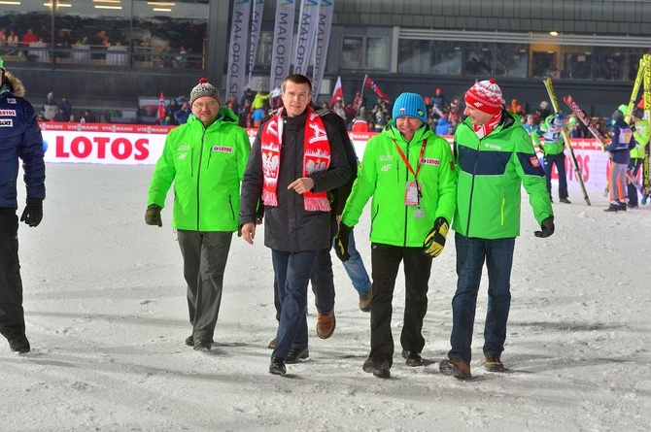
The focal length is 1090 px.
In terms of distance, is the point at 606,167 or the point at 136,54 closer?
the point at 606,167

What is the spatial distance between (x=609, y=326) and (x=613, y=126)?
9108 millimetres

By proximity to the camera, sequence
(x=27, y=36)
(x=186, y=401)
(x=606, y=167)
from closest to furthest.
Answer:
(x=186, y=401) → (x=606, y=167) → (x=27, y=36)

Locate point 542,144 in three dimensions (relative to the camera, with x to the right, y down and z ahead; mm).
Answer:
(3690, -1222, 18453)

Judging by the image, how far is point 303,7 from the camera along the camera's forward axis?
30.3 m

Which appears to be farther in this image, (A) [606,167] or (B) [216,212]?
(A) [606,167]

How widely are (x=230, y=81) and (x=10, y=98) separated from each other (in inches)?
961

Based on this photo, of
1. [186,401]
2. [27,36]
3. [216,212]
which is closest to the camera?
[186,401]

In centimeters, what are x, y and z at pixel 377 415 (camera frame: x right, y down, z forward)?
(24, 91, 498)

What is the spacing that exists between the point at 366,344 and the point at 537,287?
247cm

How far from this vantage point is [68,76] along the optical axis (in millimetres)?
35531

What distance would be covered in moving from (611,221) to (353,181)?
8.78 metres

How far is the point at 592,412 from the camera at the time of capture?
5.11 metres

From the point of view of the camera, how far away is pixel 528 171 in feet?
18.7

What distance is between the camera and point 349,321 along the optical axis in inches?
286

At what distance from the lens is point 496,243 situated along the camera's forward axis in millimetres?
5809

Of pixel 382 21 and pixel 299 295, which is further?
pixel 382 21

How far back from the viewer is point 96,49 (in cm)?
3616

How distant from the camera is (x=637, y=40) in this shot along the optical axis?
3800 centimetres

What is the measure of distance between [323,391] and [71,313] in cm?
255

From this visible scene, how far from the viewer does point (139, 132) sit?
925 inches

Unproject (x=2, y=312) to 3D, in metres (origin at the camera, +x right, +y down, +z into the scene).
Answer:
(-1.82, 0.54, 6.11)

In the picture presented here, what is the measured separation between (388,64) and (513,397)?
33051 mm
